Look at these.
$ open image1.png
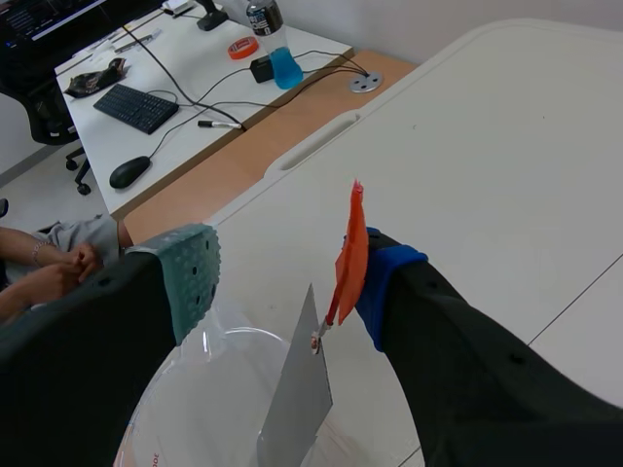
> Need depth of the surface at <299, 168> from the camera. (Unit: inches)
15.0
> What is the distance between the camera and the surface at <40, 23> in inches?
38.6
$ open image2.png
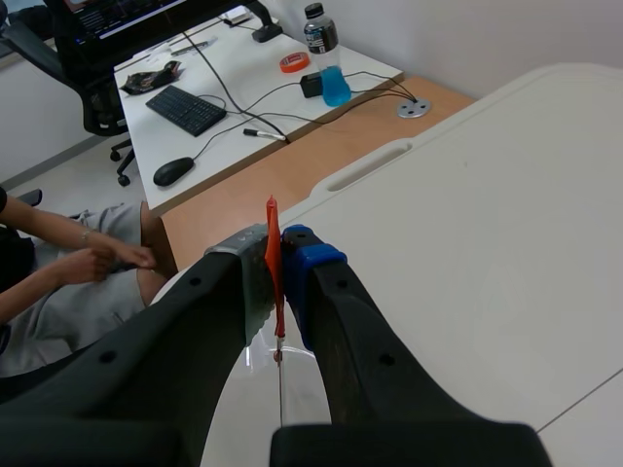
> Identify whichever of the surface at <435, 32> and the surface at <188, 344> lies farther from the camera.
surface at <435, 32>
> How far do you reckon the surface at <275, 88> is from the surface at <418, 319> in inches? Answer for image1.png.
36.2
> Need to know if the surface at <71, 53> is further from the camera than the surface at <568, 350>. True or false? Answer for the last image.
true
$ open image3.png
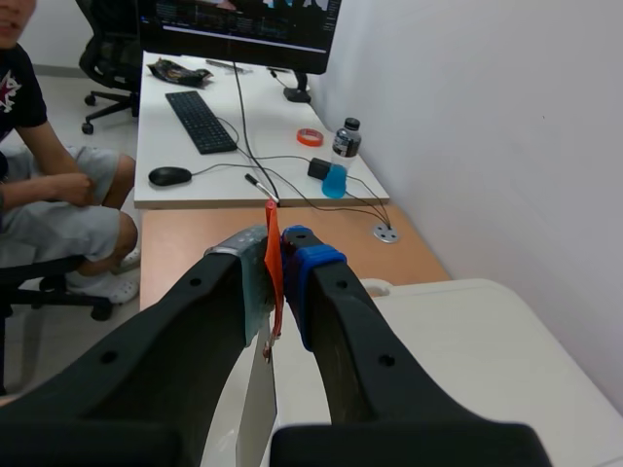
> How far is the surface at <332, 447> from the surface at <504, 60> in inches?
34.3
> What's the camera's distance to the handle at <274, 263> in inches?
4.5
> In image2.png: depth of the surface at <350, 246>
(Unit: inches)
13.3
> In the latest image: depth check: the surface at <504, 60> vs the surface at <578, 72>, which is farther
surface at <504, 60>
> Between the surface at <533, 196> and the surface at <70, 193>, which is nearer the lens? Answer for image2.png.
surface at <533, 196>
